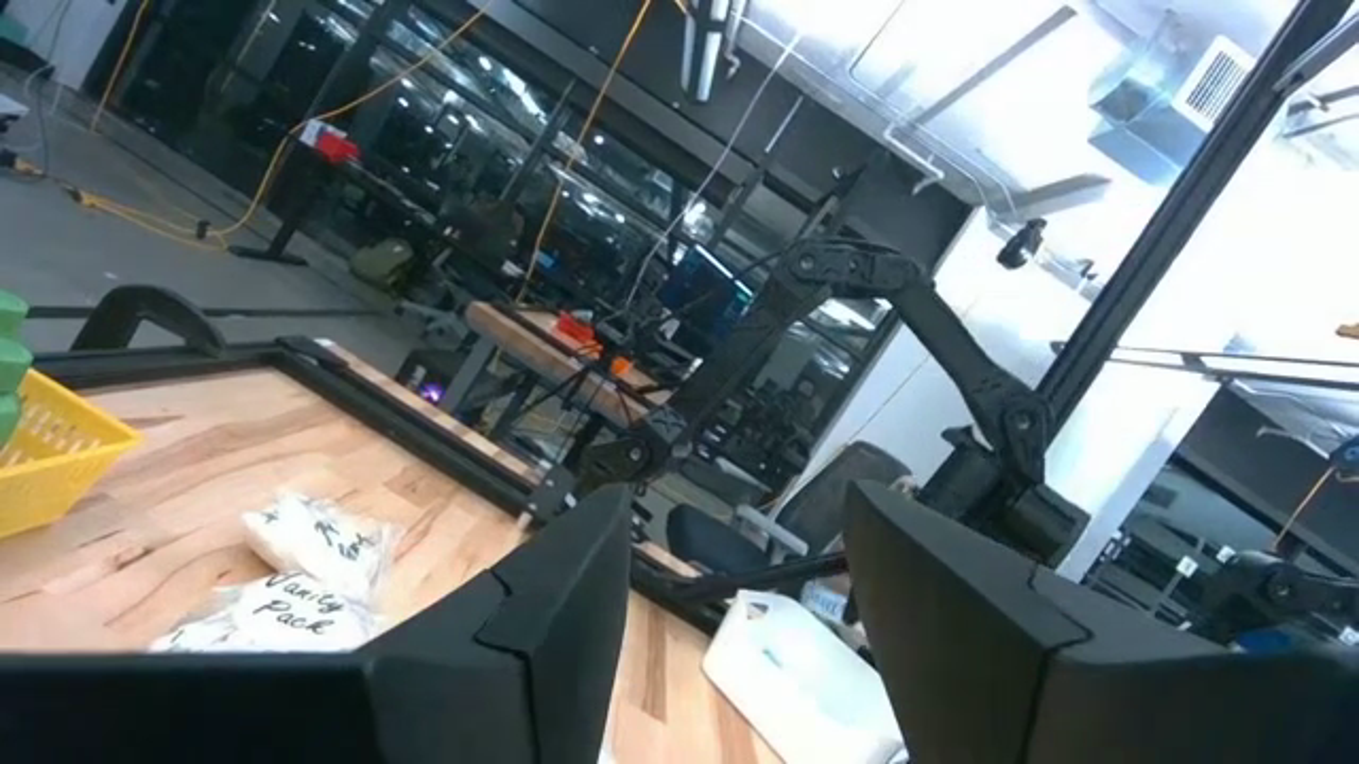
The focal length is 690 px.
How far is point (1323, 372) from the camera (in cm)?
284.4
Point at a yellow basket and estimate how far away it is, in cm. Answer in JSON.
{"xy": [69, 463], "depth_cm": 32.9}
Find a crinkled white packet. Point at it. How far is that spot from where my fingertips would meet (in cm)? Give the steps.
Where the fingertips would meet: pixel (748, 509), depth ≈ 11.0 cm
Crinkled white packet: pixel (332, 544), depth ≈ 43.3 cm
Forward = object depth − fingertip depth = 43.3 − 11.0 = 32.3 cm
Right of the fingertips ≈ -23.3 cm
Down from the fingertips ≈ 7.9 cm
Distance = √(forward² + right² + down²) = √(32.3² + (-23.3)² + 7.9²) = 40.6 cm
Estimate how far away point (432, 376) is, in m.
2.654
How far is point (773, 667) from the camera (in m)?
0.625
